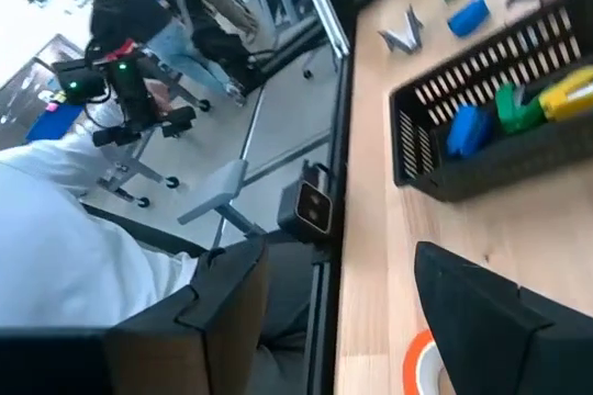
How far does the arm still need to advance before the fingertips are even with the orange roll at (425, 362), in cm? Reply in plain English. Moving straight along its axis, the tool tip reaches the level of the orange roll at (425, 362) after 5.9 centimetres.
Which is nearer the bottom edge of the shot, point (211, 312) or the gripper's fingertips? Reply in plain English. Point (211, 312) is closer to the bottom edge than the gripper's fingertips.
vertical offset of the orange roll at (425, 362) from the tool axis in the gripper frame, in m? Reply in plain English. The up/down move of the end effector in its own frame that lines it up with the orange roll at (425, 362) is 0.102 metres down.
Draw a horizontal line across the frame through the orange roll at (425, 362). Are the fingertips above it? Yes.
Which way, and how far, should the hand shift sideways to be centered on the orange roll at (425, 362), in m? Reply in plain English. The TCP must translate sideways to align with the orange roll at (425, 362), by 0.054 metres right.
